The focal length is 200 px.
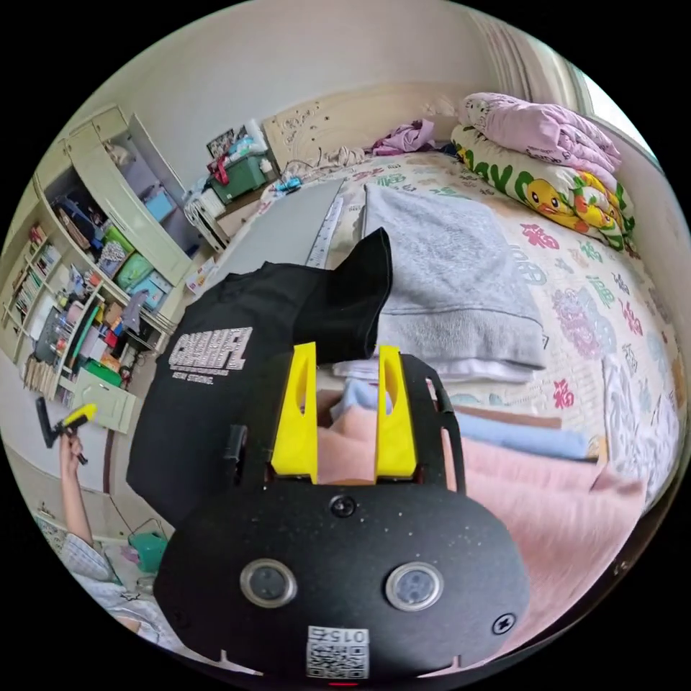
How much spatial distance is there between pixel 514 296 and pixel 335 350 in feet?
0.907

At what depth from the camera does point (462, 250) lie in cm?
26.9

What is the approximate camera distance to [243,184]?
1246 mm

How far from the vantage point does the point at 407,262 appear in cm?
28.3

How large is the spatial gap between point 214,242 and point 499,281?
2299mm

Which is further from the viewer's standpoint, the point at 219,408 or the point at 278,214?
the point at 278,214

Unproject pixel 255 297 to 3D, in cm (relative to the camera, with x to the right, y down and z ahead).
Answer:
(-24.3, -14.0, 49.2)

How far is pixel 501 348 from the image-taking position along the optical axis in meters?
0.216

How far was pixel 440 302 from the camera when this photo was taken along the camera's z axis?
244 millimetres

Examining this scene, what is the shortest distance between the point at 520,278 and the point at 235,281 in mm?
734

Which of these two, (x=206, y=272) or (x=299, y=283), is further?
(x=206, y=272)

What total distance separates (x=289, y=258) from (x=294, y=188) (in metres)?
0.963

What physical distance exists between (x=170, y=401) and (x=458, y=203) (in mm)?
854

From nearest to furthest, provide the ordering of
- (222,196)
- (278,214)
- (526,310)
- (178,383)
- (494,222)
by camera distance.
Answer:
(526,310), (494,222), (178,383), (278,214), (222,196)

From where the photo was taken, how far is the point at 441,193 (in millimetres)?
567

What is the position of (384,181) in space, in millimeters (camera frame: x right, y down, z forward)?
(174, -798, 748)

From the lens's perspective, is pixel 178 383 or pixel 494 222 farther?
pixel 178 383

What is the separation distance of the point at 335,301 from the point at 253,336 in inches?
7.74

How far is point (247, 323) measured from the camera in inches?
17.78

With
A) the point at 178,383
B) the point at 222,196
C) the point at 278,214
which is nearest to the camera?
the point at 178,383

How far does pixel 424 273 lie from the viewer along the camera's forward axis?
0.868ft

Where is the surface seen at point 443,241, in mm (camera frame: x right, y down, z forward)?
(160, -180, 285)

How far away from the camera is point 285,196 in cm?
101.4
